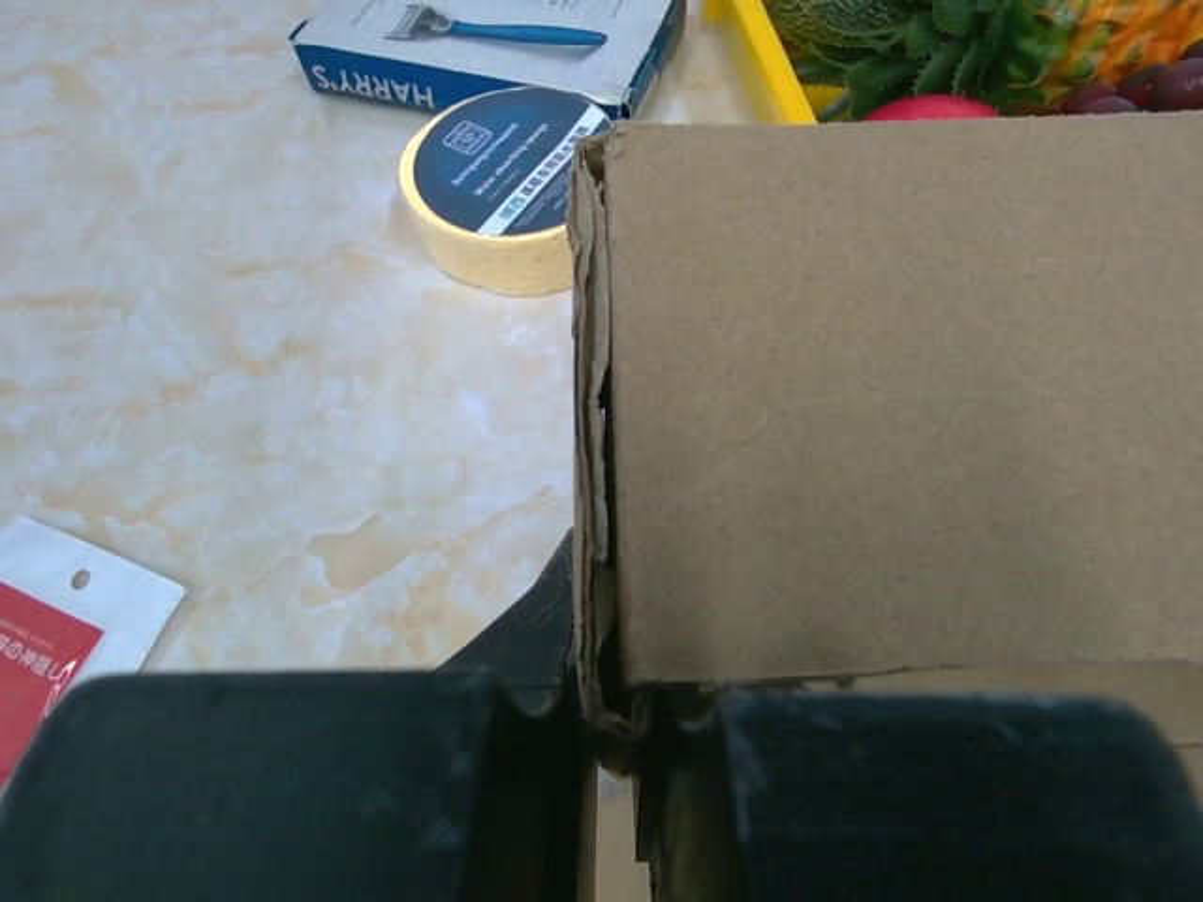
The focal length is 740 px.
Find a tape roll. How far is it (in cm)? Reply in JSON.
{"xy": [482, 173], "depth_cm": 33.3}
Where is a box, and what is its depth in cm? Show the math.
Position in the image: (348, 57)
Opposite edges: (299, 59), (666, 59)
Span in the image = 666 - 299 = 367 px
Physical span ≈ 20.1 cm
Depth = focal length * physical span / span in the image = 740 * 20.1 / 367 = 40.5 cm
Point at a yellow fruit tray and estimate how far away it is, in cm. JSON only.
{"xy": [779, 98], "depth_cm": 31.6}
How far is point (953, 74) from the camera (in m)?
0.33
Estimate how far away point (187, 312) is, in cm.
35.3
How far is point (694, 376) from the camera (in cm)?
7.3
